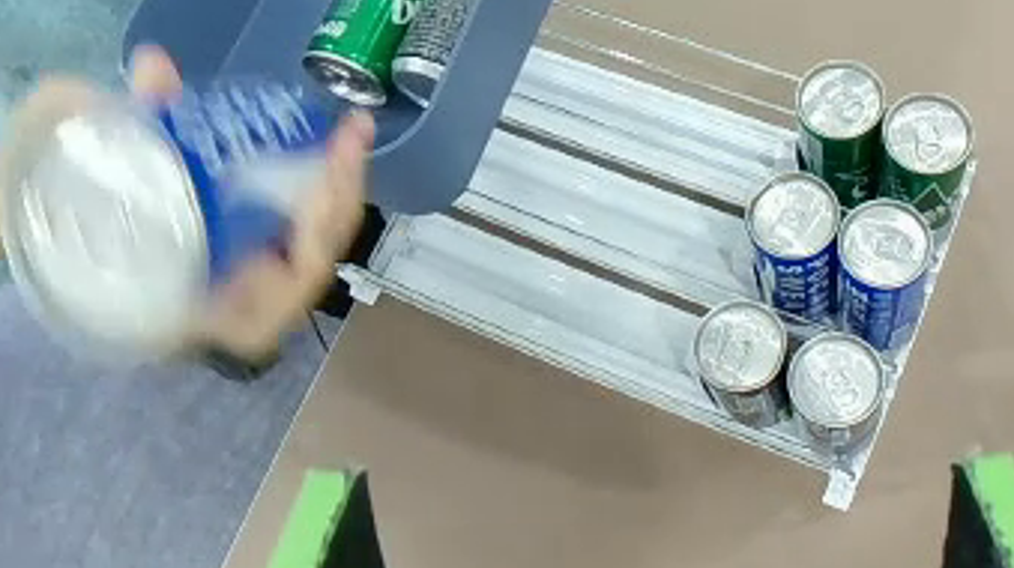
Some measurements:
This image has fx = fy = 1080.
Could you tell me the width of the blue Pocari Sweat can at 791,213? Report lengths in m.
0.042 metres
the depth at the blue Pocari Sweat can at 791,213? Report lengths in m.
0.586 metres
